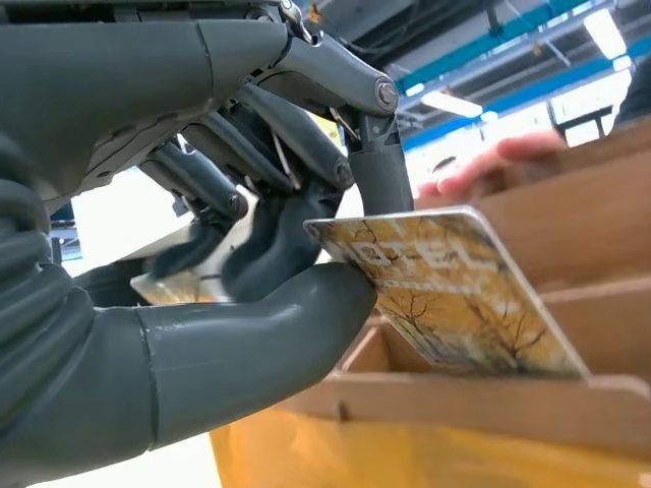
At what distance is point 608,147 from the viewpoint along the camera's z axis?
194mm

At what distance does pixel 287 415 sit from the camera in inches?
6.80

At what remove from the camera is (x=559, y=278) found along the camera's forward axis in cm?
20.8

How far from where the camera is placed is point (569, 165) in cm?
20.7

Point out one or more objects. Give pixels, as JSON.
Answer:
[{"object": "tree-patterned key card", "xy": [447, 295]}]
